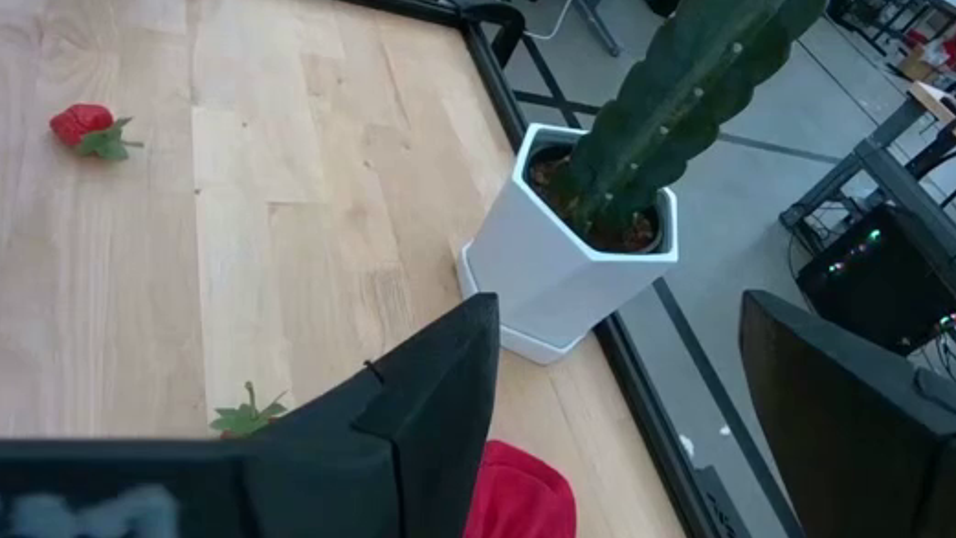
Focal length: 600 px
Work out how far left or right the white hexagonal pot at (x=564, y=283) is from the claw. In centimeters, please. Number only. Use signs: + is right.
-0.8

How far is the fingertip position from the strawberry at (x=87, y=127) (centimeters)? Number only.
42.9

In gripper-forward terms, how far away is the white hexagonal pot from the tips (centimeters)? Number only.
25.9

